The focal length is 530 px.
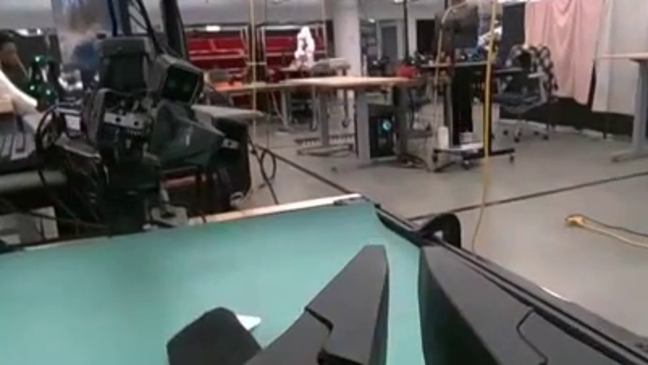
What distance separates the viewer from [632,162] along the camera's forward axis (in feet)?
14.078

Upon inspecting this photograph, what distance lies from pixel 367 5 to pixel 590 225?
3.366 meters

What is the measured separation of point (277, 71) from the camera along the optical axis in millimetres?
5303

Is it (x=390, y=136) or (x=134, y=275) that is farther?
(x=390, y=136)

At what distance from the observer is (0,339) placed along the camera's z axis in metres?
0.507

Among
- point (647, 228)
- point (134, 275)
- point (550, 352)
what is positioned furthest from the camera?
point (647, 228)

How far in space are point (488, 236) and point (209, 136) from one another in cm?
263.1

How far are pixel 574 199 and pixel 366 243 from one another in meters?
3.271

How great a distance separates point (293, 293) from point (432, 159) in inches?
166.43

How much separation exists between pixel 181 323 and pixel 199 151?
20.1 centimetres

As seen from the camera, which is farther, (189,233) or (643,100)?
(643,100)

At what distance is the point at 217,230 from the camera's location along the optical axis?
0.781 meters

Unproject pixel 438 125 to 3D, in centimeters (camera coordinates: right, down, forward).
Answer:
(106.9, -53.2, 482.6)

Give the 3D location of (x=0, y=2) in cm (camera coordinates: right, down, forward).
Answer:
(-279.6, -156.2, 464.2)

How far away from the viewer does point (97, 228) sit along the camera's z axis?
80.0 cm

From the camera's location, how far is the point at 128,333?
0.509 metres

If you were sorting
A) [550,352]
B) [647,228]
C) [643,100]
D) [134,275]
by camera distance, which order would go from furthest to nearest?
[643,100] > [647,228] > [134,275] > [550,352]

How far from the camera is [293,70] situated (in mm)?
5243

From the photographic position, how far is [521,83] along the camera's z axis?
5.005m

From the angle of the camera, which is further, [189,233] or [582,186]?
[582,186]

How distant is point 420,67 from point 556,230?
7.494 ft

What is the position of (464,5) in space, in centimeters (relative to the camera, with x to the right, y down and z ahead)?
(126.3, -158.6, 463.0)

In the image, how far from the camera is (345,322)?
72mm
